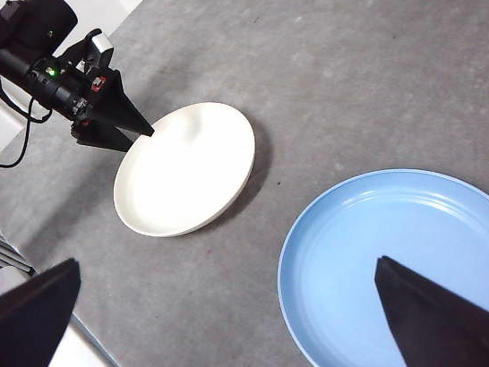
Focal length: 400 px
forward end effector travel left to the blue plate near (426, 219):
8.5 inches
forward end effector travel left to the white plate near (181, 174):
15.2 inches
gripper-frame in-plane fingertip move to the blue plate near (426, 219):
right 6.9 inches / down 3.8 inches
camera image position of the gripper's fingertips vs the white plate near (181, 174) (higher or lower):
lower
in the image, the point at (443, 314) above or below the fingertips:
below
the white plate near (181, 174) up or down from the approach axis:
down
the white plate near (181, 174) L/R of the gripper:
left
